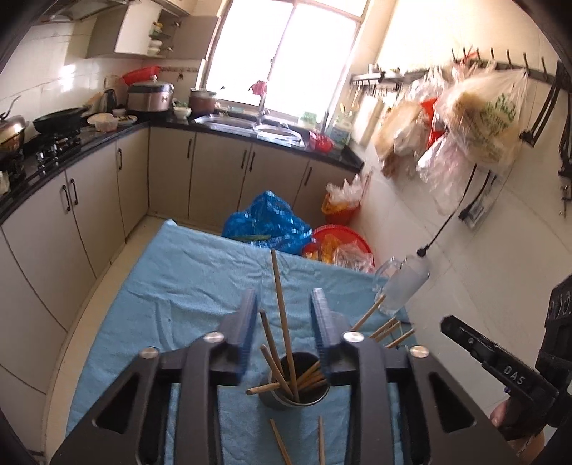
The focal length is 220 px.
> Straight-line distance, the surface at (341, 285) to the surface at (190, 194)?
roughly 127.7 centimeters
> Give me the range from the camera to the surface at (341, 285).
roughly 55.4 centimeters
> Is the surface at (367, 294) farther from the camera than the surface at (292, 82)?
no
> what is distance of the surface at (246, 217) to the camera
roughly 84.1 centimeters
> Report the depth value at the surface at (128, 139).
roughly 92.5 centimeters
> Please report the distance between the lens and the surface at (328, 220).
roughly 130.1 centimeters
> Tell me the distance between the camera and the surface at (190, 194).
roughly 143.6 centimeters
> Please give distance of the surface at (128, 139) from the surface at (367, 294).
roughly 137.2 centimeters
